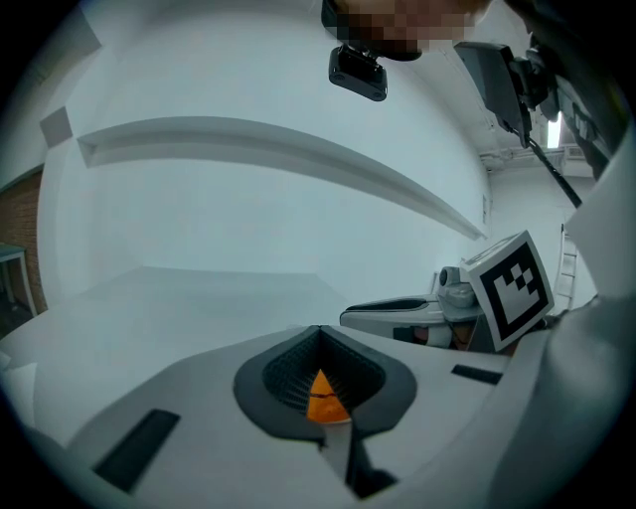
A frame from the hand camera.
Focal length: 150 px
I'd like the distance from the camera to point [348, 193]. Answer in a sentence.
I'd say 91.4 cm.
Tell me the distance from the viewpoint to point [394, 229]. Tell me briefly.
About 111.4 cm from the camera.
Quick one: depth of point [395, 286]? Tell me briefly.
Looks like 123.0 cm.
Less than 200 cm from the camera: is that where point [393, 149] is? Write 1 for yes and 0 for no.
1
